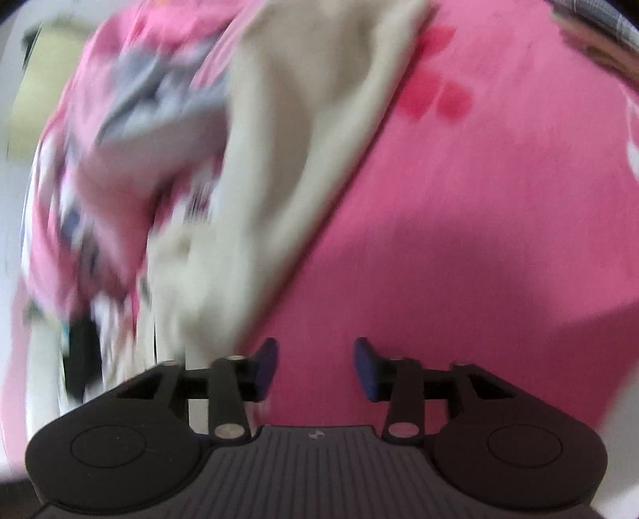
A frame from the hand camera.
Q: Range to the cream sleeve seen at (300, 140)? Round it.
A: 22 cm
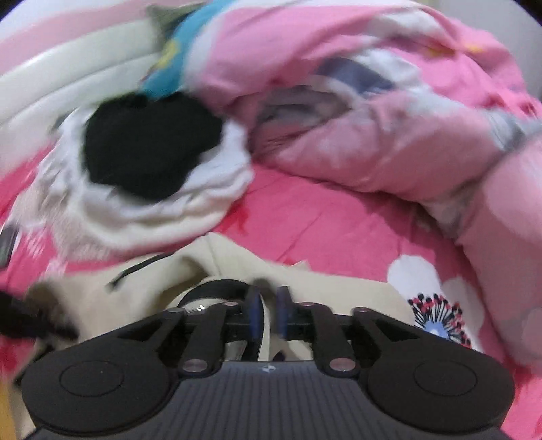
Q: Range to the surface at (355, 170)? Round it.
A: 41 cm
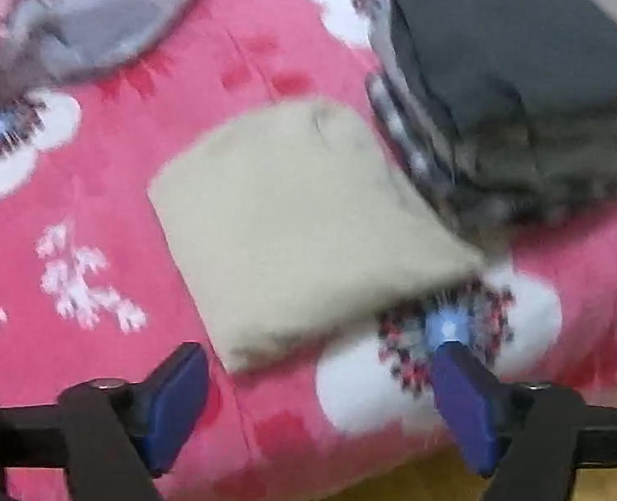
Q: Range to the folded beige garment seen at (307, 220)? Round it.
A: 56 cm
